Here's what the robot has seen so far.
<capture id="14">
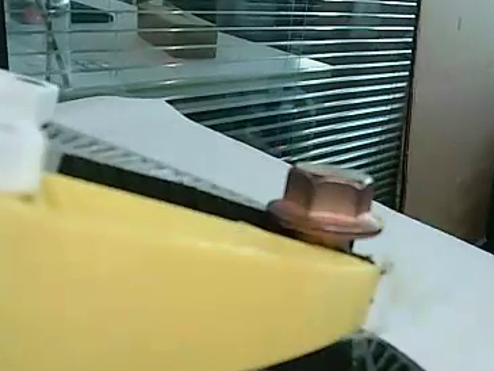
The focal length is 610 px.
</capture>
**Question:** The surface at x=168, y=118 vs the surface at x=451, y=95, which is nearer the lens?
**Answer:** the surface at x=168, y=118

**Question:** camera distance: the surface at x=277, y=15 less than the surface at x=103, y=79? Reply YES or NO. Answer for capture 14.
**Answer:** NO

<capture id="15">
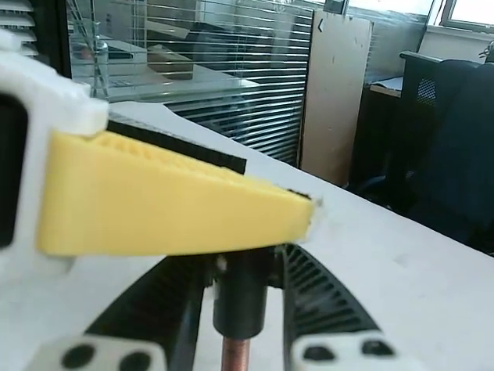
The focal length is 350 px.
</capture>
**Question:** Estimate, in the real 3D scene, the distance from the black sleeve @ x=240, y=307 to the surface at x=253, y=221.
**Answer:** around 3.6 cm

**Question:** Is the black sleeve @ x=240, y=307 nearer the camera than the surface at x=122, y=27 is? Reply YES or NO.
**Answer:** YES

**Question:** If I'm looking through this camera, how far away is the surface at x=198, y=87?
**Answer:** around 88.6 cm

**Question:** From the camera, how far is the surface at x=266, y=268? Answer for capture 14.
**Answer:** around 8.0 cm

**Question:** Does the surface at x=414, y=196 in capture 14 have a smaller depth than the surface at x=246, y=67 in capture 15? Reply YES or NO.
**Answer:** NO

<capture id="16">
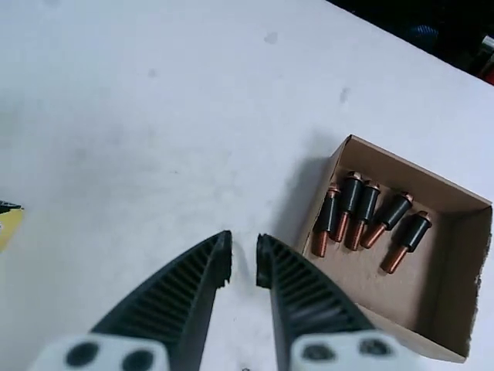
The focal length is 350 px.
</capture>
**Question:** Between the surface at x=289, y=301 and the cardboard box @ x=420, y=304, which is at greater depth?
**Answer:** the cardboard box @ x=420, y=304

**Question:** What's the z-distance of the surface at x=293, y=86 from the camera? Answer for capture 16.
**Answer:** around 39.0 cm

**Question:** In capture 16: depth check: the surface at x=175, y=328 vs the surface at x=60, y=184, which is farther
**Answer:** the surface at x=60, y=184

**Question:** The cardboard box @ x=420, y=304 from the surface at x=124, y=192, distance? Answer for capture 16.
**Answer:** around 30.0 cm

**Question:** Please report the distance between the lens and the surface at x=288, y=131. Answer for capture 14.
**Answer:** around 100.6 cm

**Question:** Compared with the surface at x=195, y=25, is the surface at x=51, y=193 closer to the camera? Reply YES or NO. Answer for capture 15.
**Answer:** YES

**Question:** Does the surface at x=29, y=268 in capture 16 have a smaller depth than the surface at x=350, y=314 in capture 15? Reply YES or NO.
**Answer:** NO

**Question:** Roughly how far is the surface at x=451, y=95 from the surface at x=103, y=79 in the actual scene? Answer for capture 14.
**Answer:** around 66.8 cm

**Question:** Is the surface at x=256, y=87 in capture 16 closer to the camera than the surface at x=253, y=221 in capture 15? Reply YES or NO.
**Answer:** NO

